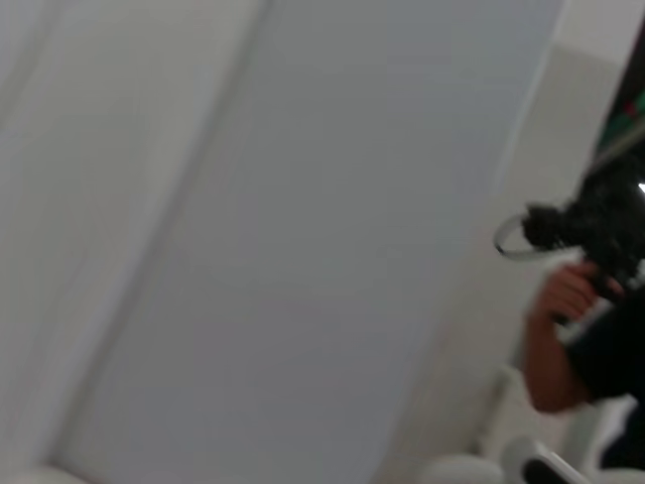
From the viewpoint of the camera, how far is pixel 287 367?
76.4cm

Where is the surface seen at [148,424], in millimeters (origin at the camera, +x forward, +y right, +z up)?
(767, -207, -223)

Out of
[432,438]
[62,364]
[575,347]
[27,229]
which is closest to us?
[27,229]

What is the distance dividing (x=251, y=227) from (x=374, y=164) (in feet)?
0.583

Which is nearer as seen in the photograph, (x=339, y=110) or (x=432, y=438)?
(x=339, y=110)

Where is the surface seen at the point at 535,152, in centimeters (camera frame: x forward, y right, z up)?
(146.6, 52.1, 21.8)

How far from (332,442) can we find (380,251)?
24.1 centimetres

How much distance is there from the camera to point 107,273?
2.440 feet

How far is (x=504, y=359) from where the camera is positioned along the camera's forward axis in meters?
1.452

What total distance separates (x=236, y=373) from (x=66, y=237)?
272 mm

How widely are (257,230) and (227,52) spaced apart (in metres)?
0.249

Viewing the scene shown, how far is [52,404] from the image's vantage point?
0.743 m

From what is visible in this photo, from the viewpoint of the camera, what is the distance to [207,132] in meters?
0.816

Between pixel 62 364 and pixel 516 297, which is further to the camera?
pixel 516 297

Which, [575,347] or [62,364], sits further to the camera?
[575,347]

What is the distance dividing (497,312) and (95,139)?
1100 millimetres

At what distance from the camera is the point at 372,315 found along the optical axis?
764 millimetres

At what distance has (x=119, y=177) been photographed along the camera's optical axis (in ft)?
2.217

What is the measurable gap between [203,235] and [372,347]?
26.0 cm

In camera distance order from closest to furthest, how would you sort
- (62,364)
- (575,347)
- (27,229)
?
(27,229) → (62,364) → (575,347)

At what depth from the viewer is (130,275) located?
2.609ft

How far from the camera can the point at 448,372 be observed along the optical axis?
56.36 inches

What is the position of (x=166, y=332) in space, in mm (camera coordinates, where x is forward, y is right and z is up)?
(781, -189, -111)
